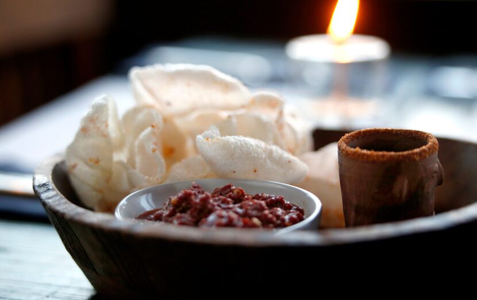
What's the mezcal cup's width? In centimetres, please. Digits only. Answer: 4.5
Tell which is farther away: the puffed shrimp chip at (187, 89) or the red salsa at (226, 209). Answer: puffed shrimp chip
I'd like the real length of the puffed shrimp chip at (187, 89), please. In centimetres, please. Digits only. Answer: 6.5
Camera-to-cup rim at (388, 154) range? In centimetres, please. Digits only. Answer: 37.7
Along its longest axis, how long is the red salsa at (226, 209)? In centimetres, please. Digits only. Answer: 7.2
In the actual world, the chunky salsa in bowl at (225, 204) is how far from the cup rim at (388, 154)? In centimetres, please. Digits only. Answer: 7.5
